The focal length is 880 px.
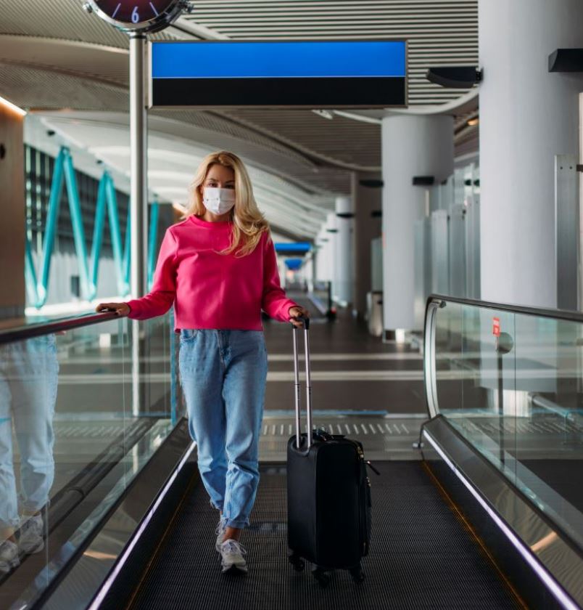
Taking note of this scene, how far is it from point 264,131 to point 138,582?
52.0ft

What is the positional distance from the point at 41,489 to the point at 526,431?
6.97ft

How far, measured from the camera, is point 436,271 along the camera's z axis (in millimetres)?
13547

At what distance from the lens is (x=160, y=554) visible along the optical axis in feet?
12.8

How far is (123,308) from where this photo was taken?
3.69 metres

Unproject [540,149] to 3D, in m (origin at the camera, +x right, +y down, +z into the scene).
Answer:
(2.02, -1.26, 7.15)

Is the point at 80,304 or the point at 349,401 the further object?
the point at 80,304

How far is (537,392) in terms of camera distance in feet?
12.8

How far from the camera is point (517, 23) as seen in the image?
710 centimetres

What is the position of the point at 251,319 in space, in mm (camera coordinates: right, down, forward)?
(-169, 62, 3691)

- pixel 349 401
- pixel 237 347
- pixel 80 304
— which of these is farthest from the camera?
pixel 80 304

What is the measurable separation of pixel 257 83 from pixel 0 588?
533 cm

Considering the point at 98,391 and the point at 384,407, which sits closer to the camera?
the point at 98,391

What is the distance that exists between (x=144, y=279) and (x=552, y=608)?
443cm

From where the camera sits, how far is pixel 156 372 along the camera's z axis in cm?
571

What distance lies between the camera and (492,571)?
3.63 meters

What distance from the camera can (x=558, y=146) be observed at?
7121 mm

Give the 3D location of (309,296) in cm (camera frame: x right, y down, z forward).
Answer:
(102, -46, 4844)

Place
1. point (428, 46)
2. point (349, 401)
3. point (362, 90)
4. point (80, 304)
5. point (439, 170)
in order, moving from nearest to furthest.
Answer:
point (362, 90) → point (349, 401) → point (428, 46) → point (439, 170) → point (80, 304)

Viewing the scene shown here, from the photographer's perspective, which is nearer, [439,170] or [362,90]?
[362,90]

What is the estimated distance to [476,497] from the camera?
13.5ft

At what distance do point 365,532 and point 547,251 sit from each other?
440 centimetres

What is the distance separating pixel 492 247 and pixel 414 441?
205cm
